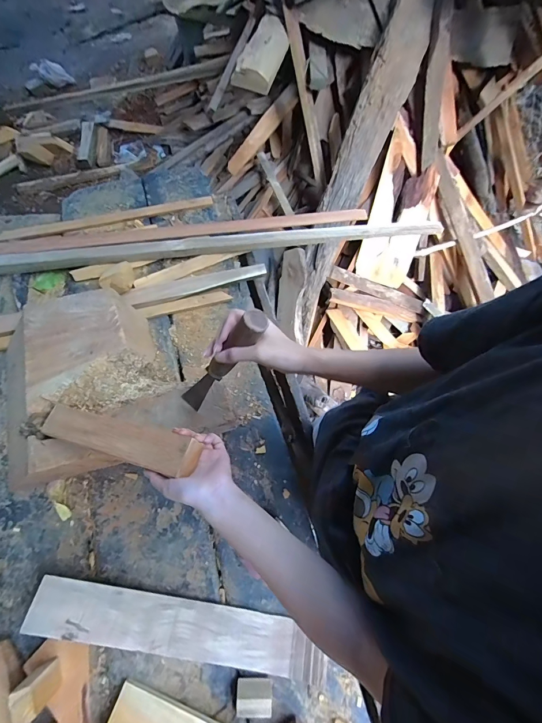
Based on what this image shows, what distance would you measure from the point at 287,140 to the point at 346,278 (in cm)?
76.8

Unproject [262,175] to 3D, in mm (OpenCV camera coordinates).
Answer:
(-42, -876, 1547)

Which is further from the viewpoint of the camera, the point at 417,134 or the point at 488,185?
the point at 488,185

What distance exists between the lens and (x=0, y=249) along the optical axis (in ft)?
2.703

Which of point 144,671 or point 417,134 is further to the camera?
point 417,134

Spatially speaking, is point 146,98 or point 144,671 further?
point 146,98

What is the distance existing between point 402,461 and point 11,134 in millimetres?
2472

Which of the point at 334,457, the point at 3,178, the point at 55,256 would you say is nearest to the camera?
the point at 334,457

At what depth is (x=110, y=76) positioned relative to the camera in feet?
6.438

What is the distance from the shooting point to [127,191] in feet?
3.043

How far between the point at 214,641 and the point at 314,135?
1.548 meters

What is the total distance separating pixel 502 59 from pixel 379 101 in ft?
1.445

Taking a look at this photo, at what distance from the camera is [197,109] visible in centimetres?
156.7

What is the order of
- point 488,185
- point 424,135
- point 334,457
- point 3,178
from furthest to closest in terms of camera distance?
point 3,178
point 488,185
point 424,135
point 334,457

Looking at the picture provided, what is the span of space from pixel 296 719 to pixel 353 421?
0.559 metres

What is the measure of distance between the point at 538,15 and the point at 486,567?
190.1 cm

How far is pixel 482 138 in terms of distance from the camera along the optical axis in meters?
1.419

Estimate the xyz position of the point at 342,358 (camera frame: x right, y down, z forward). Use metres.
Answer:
(0.089, -0.003, 0.409)

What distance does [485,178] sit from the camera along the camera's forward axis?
1482mm

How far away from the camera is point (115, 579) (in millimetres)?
633

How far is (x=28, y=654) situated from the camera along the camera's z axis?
0.596 metres

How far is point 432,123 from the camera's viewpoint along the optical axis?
112.6 centimetres

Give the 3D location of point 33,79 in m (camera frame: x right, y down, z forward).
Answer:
(-1.339, -1.585, 1.849)
